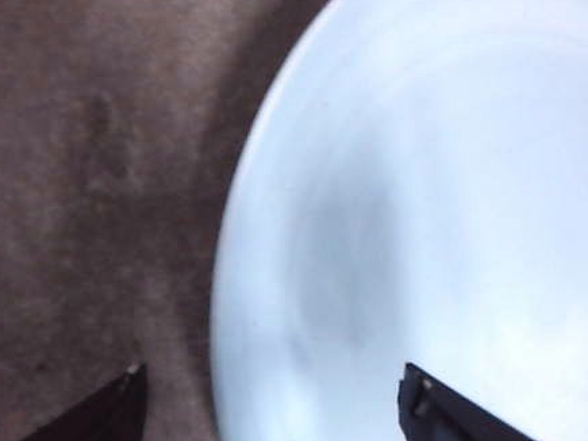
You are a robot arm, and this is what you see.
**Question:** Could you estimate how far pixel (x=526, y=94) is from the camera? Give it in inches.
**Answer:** Roughly 6.9 in

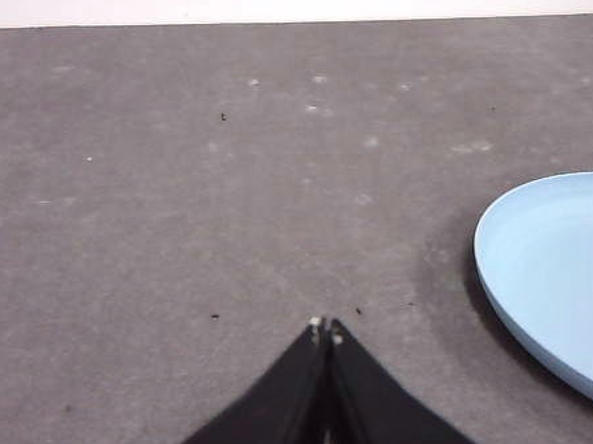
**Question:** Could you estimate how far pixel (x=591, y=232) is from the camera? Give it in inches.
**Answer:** Roughly 13.9 in

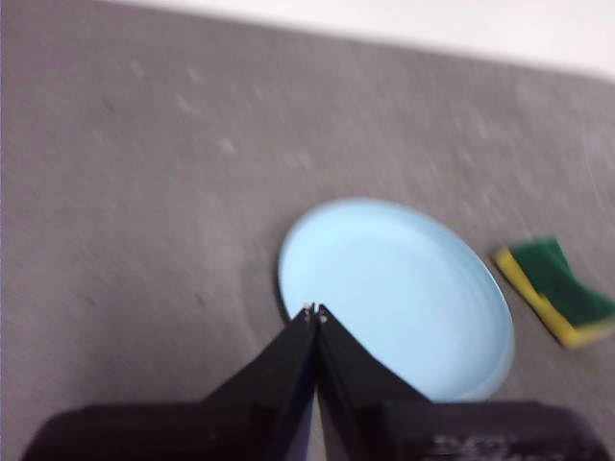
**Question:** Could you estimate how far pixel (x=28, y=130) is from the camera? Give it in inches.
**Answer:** Roughly 15.9 in

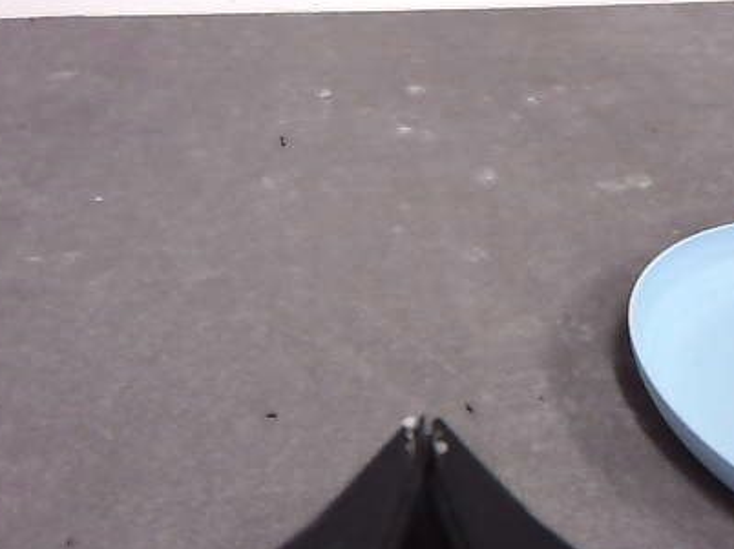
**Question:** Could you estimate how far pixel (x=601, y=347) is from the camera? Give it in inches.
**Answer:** Roughly 13.3 in

